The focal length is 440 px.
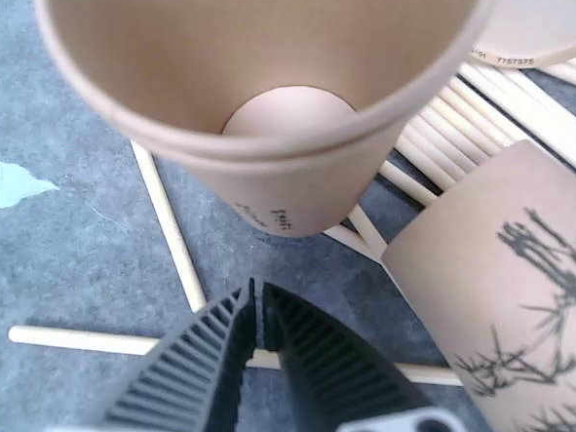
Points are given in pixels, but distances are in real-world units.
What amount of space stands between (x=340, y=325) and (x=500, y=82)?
0.385 ft

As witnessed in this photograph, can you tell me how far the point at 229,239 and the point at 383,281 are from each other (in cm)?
6.0

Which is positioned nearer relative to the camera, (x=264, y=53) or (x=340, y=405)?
(x=340, y=405)

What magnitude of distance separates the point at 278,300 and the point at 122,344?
0.07 metres

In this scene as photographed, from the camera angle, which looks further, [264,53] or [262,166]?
[264,53]

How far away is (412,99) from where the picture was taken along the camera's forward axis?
6.6 centimetres

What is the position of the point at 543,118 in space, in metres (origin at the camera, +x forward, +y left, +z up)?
(0.161, -0.092, 0.035)

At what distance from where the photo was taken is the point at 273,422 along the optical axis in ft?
0.50

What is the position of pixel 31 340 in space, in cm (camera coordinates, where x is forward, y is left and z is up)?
(16.8, 9.7, -4.7)

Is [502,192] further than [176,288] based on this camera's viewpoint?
No

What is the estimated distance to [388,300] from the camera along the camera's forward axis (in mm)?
164

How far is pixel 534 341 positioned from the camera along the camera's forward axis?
0.10 metres

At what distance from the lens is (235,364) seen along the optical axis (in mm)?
102

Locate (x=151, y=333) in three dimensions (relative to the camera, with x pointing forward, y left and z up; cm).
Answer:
(17.3, 5.3, -4.6)

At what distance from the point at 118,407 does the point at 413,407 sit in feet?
0.18

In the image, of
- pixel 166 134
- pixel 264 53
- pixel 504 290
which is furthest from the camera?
pixel 264 53

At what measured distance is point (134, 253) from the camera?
177 mm

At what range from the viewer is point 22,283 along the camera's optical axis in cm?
17.4

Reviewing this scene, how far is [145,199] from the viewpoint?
0.18 m

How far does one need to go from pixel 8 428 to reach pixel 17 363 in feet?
0.08

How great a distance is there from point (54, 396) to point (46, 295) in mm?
38

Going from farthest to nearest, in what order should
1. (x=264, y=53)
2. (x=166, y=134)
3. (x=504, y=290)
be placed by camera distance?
(x=264, y=53), (x=504, y=290), (x=166, y=134)

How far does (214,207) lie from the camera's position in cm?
17.1
